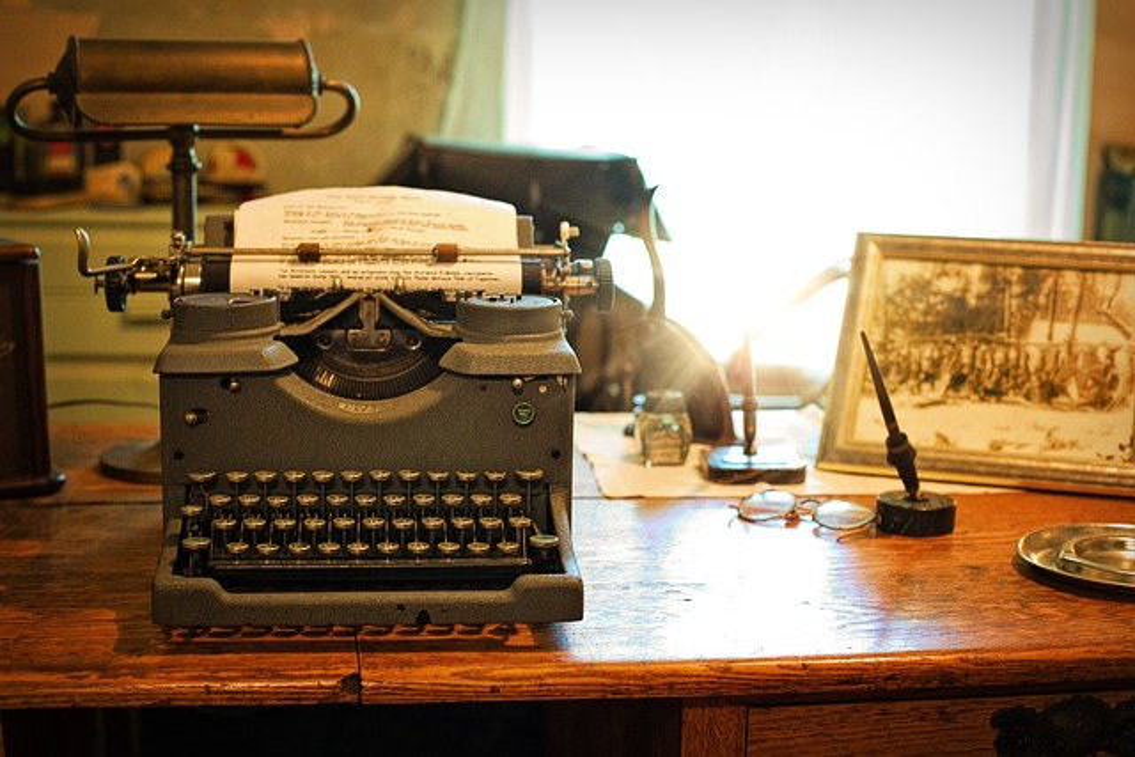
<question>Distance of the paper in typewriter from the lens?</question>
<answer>1.55 m</answer>
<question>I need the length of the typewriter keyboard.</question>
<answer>0.25 m</answer>
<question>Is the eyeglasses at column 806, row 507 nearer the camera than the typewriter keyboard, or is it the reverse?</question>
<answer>the typewriter keyboard</answer>
